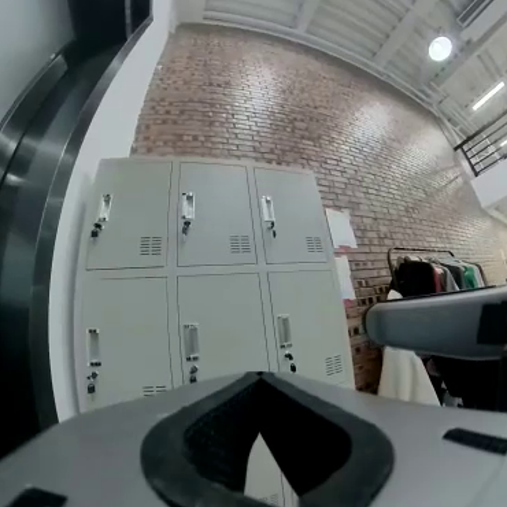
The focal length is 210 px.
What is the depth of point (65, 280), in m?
0.475
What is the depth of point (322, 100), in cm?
181.4
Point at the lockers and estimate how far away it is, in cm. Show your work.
Pixel: (188, 288)
Opposite edges: (180, 329), (263, 322)
Size in pixels = sqrt((263 - 180)^2 + (329 - 322)^2) = 83 px
True size ≈ 25.3 cm
Distance from the camera = focal length * true size / size in pixels = 210 * 25.3 / 83 = 64.0 cm
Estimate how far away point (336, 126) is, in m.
1.726
